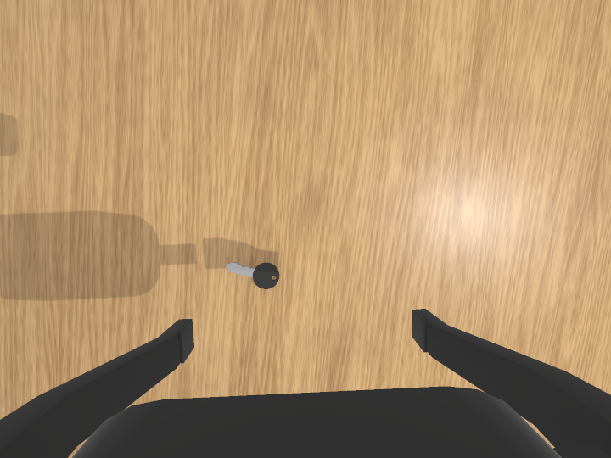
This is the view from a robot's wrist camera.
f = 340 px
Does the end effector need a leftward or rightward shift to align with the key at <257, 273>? left
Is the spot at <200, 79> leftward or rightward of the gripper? left
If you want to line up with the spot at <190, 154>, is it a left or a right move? left
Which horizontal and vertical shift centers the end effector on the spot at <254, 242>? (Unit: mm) left 38, then up 25
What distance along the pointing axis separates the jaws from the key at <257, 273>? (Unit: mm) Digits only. 110
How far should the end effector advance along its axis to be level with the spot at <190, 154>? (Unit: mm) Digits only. 111
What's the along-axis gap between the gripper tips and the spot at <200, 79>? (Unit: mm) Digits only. 111
